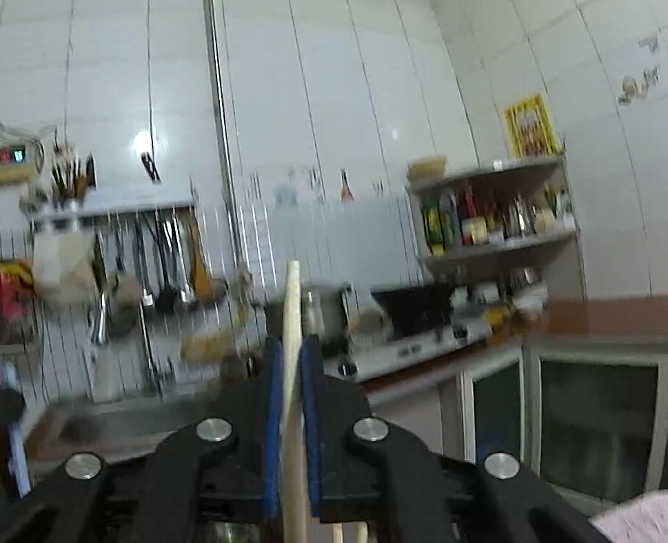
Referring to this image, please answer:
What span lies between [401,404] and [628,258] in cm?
113.6

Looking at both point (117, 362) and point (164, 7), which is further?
point (164, 7)

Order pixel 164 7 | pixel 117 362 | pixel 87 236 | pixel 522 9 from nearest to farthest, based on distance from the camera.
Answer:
1. pixel 87 236
2. pixel 117 362
3. pixel 164 7
4. pixel 522 9

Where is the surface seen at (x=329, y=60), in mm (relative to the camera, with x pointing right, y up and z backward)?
(-6, 949, -1754)

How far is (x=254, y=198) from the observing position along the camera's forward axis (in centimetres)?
155.6

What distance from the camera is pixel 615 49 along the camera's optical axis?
4.179 ft

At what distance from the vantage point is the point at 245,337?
148.5 cm

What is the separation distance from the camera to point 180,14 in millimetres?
1450

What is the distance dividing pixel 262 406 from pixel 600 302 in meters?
1.84

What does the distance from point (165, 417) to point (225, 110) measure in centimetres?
112.1

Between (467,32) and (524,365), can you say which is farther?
(467,32)

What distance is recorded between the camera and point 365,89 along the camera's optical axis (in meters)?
1.83

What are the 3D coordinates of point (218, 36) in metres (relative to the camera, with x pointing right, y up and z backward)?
(-0.457, 0.960, -1.505)

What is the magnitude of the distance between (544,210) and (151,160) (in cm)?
157.2

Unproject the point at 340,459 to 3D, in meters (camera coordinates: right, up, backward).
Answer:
(0.002, -0.036, -0.075)

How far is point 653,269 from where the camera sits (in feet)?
4.41

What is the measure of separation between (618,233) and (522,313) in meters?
0.54

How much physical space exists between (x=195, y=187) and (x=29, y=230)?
0.62 meters

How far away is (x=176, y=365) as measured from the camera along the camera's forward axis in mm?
1322

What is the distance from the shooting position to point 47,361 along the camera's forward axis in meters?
1.18

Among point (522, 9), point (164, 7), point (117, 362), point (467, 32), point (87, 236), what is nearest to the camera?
point (87, 236)

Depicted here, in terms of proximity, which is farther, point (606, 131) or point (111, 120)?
point (606, 131)

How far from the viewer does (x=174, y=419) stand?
102.3cm
